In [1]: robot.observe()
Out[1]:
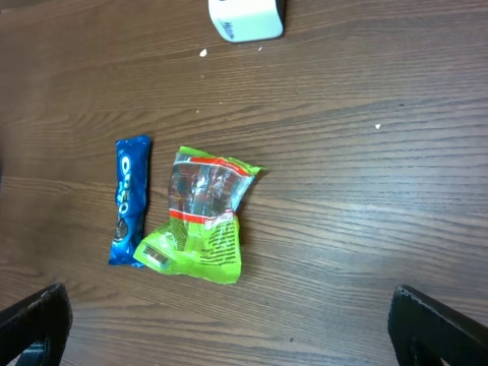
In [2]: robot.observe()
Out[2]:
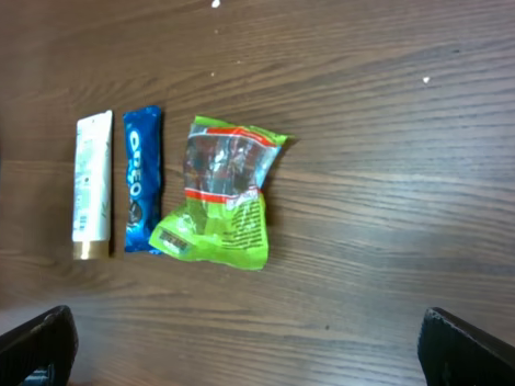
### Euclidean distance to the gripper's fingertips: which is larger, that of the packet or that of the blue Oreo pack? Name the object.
the blue Oreo pack

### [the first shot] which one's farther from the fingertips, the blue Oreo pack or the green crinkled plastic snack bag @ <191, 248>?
the blue Oreo pack

